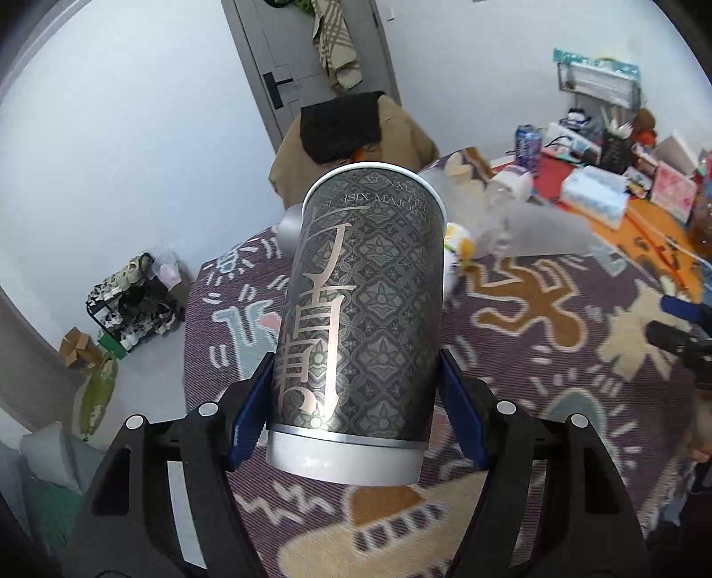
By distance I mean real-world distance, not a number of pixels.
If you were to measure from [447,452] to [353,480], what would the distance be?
0.576 ft

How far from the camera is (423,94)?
130.9 centimetres

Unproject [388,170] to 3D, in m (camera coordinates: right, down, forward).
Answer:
(0.015, -0.052, 0.116)

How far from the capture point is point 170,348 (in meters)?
1.434

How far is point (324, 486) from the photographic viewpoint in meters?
0.204

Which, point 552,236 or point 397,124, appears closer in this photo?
point 552,236

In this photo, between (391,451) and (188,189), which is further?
(188,189)

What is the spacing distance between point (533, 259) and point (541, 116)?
0.892 meters

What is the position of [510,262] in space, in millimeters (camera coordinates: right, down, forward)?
(215, -31, 339)

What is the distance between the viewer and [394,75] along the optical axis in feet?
4.585

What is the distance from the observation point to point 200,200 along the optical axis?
1.413 m

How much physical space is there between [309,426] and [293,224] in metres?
0.340

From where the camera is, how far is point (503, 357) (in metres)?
0.253

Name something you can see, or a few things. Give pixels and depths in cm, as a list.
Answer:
- dark grey patterned paper cup (363, 307): 9.9 cm

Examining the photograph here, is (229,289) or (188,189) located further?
(188,189)

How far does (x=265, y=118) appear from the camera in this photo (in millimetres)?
1301

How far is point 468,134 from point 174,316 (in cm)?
207.0

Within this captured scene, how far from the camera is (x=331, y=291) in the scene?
103 millimetres
